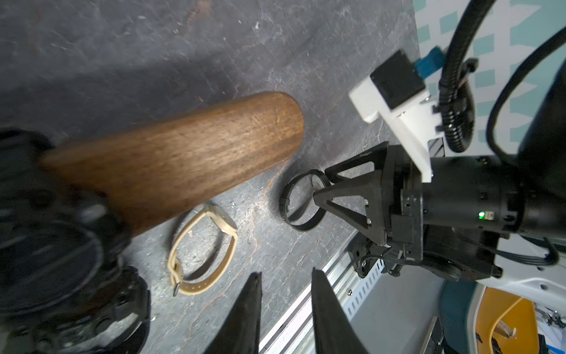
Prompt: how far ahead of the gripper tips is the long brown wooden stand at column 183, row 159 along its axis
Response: About 35mm.

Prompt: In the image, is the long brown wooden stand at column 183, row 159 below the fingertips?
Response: Nope.

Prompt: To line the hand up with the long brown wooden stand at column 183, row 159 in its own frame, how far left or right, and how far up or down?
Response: Left: 54mm, up: 46mm.

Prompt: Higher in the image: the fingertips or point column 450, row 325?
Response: The fingertips.

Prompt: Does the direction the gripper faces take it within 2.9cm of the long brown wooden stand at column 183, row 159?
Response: Nope.

